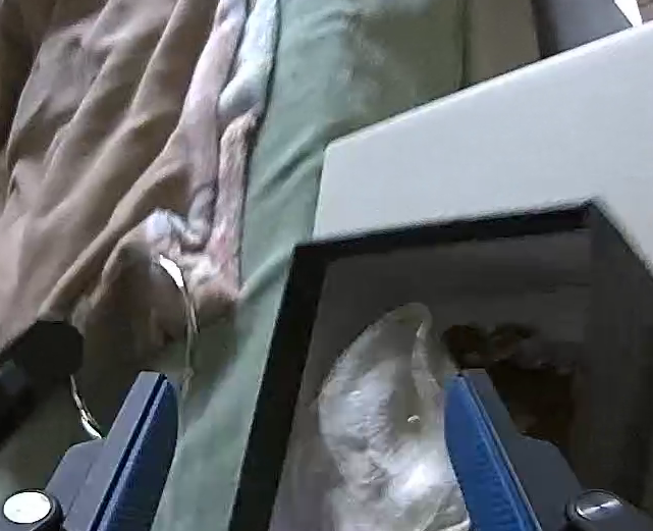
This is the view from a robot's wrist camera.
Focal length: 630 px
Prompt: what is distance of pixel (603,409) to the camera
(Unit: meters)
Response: 0.13 m

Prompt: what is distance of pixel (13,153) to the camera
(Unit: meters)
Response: 0.52 m

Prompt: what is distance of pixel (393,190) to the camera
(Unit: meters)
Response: 0.27 m

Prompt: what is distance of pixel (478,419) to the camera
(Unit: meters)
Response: 0.10 m

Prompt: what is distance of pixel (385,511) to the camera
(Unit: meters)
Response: 0.17 m

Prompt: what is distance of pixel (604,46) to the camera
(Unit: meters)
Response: 0.21 m

